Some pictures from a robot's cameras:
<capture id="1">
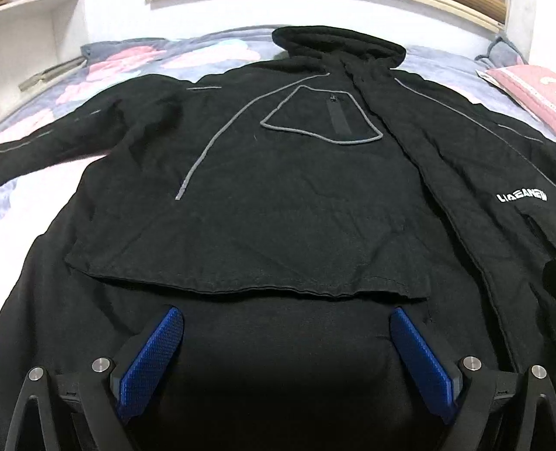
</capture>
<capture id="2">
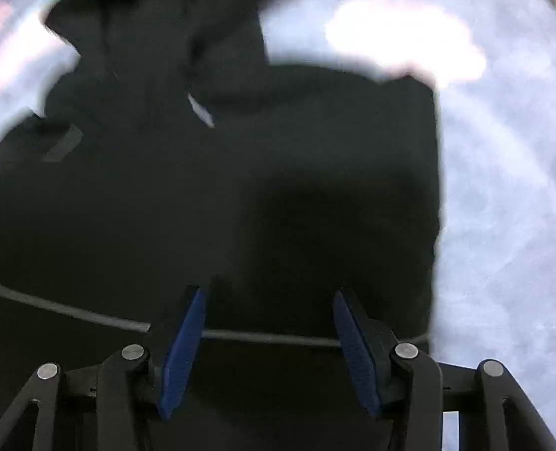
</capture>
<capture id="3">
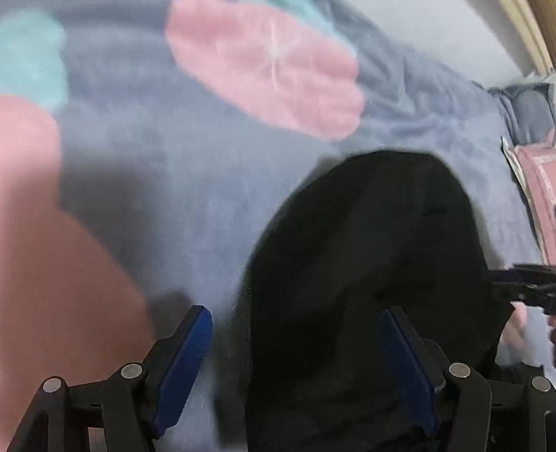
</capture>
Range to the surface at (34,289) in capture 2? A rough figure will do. 8 inches, roughly.
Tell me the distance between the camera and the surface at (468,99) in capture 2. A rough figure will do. Maybe 8 inches.
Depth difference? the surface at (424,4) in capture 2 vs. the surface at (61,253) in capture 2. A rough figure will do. It's 2 inches farther away.
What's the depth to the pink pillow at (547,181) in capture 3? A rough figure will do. Roughly 19 inches from the viewpoint.
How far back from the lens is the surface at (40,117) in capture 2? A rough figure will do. Estimated at 9 inches.
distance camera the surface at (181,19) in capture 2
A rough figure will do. 9 inches.
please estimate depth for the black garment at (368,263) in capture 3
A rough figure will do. Close to 6 inches.
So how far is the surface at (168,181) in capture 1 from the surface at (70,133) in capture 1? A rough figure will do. About 7 inches.
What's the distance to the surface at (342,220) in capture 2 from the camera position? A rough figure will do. Approximately 7 inches.
